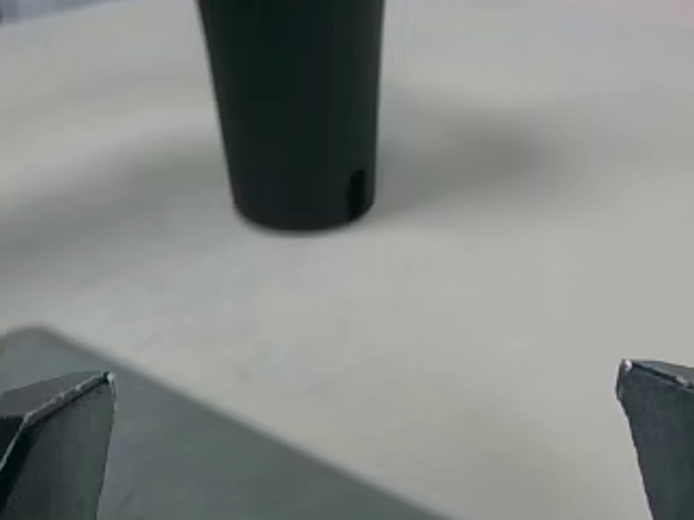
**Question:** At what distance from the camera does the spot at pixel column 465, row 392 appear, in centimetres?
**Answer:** 25.0 centimetres

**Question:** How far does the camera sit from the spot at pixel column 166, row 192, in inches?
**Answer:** 14.6 inches

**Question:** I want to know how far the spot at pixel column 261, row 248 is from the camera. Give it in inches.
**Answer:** 12.8 inches

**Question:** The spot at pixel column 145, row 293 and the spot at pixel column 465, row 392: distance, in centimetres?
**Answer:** 12.1 centimetres

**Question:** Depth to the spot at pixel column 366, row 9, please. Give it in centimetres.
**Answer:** 29.6 centimetres

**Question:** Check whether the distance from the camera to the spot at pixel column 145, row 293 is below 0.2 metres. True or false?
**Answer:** False

